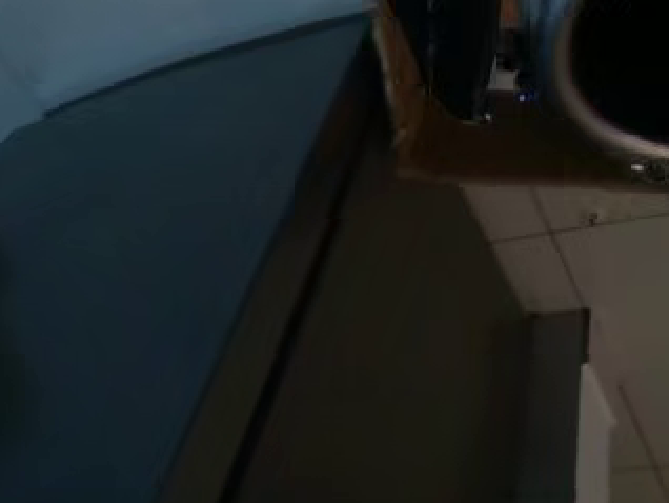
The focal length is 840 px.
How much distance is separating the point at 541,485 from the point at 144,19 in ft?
2.178

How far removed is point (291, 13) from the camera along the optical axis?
836 millimetres

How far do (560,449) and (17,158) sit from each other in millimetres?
685

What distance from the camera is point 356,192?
69.7 centimetres

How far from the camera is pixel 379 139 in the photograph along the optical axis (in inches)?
29.50

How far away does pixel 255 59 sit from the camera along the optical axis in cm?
81.5

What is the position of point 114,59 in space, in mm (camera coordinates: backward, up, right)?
(-928, 210, -238)

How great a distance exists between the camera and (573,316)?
3.399ft

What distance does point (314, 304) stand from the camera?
63.3 cm

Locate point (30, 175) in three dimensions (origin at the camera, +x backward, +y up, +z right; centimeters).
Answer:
(-88.9, 7.9, -30.9)

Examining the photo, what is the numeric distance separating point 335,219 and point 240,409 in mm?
182

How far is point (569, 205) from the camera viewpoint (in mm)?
900

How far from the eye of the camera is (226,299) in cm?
56.7

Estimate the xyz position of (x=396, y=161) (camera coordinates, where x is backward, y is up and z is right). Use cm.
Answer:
(-76.3, 8.4, 5.8)

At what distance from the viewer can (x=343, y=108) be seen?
0.701 metres

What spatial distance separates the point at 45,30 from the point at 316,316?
500 millimetres
